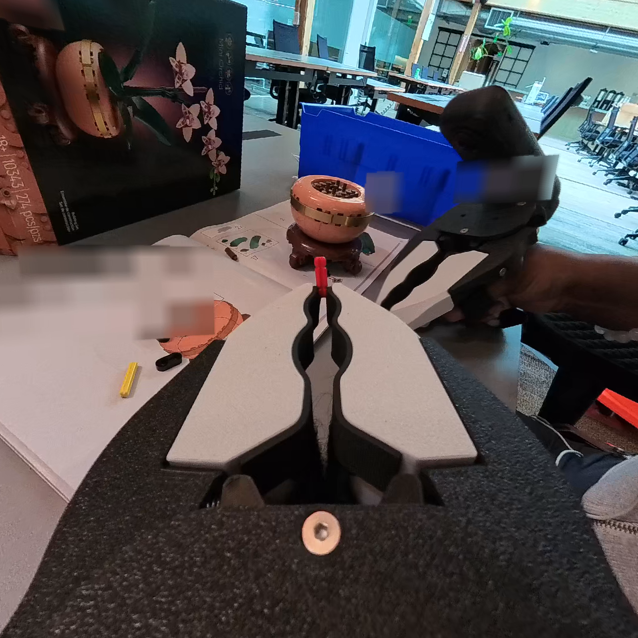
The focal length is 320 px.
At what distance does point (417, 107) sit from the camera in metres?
1.589

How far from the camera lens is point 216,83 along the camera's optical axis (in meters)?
0.329

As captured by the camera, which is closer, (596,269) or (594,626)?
(594,626)

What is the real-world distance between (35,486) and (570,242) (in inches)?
136.39

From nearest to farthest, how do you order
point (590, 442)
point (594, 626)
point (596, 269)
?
1. point (594, 626)
2. point (596, 269)
3. point (590, 442)

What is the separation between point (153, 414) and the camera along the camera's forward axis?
7.5 cm

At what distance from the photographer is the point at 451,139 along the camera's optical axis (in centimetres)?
22.6

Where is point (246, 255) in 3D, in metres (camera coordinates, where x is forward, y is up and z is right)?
(0.312, 0.064, -0.070)

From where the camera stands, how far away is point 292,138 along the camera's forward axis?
29.73 inches

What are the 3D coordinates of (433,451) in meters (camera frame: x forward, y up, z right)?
(0.066, -0.026, 0.023)

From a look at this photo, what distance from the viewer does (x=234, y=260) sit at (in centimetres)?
30.5

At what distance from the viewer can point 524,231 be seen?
0.716ft

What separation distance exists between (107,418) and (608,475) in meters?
0.355

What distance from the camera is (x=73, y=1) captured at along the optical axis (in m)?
0.208

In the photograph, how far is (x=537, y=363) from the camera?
140.9 centimetres

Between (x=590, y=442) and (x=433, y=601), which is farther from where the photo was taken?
(x=590, y=442)

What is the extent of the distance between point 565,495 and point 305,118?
0.480 metres

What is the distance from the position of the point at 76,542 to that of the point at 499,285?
26.4 centimetres

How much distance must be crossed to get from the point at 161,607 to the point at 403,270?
24.2 centimetres

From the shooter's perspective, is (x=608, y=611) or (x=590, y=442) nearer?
(x=608, y=611)

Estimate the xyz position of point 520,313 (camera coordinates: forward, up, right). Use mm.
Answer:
(292, 7, 184)

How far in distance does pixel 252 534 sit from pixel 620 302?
0.338 metres

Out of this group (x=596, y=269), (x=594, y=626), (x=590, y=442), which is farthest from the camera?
(x=590, y=442)
